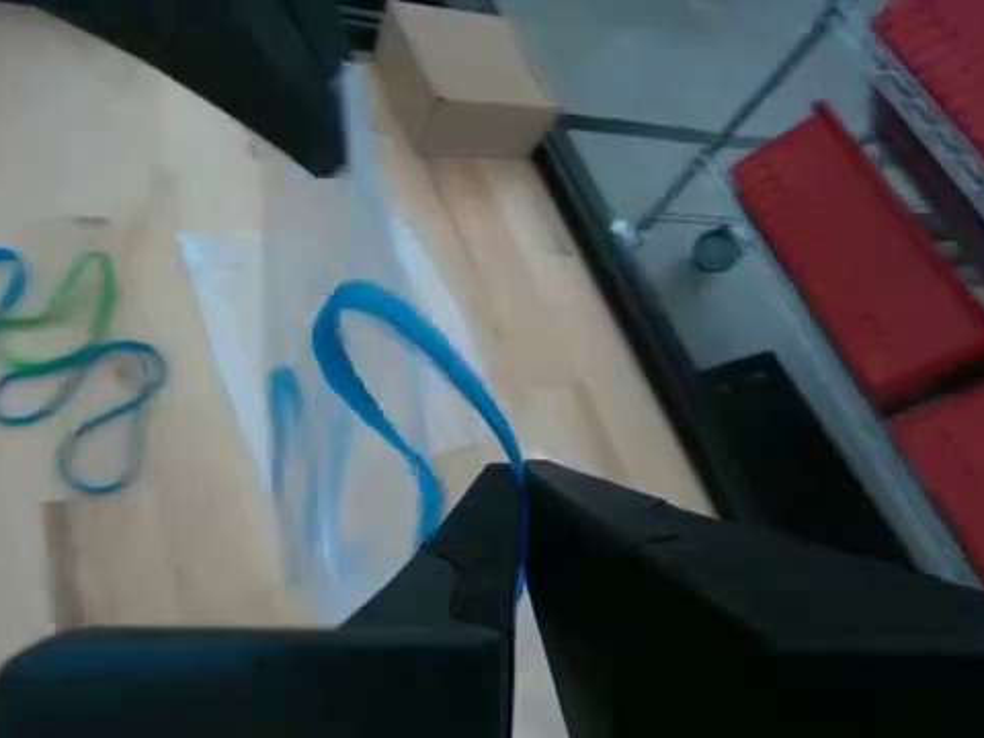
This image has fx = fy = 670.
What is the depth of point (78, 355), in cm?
31.3
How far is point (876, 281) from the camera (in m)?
1.15
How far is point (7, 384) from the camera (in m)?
0.29
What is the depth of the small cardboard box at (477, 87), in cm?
50.4
